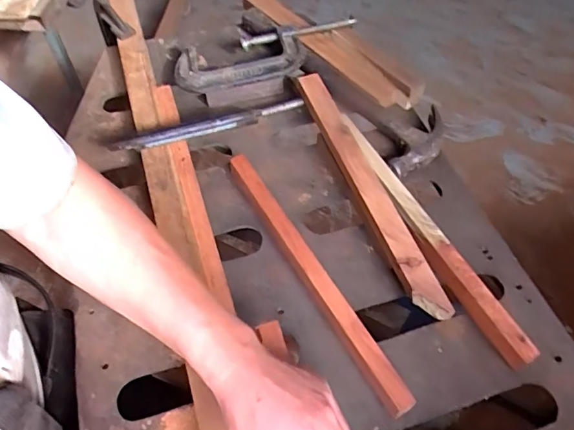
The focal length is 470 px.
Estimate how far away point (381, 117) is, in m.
0.680
